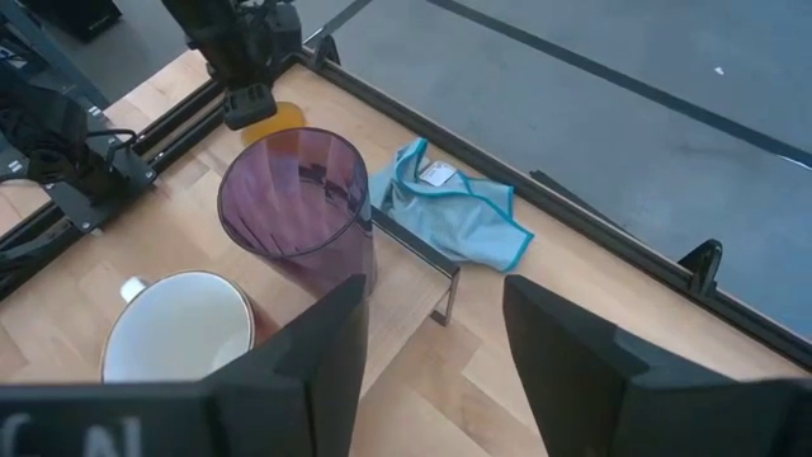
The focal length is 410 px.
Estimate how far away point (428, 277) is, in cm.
37.8
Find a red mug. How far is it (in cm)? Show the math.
Location: (178, 343)
Endpoints: (112, 328), (254, 324)
Apparent size = √((254 − 112)² + (328 − 324)²) = 142 px
Actual size ≈ 9.0 cm
Distance from the camera = focal length × actual size ÷ apparent size = 410 × 9.0 ÷ 142 = 26.0 cm
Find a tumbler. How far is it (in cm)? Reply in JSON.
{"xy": [298, 202], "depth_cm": 32.0}
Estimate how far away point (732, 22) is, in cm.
189.3
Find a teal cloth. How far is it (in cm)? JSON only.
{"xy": [463, 217], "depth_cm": 54.2}
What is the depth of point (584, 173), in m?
1.578
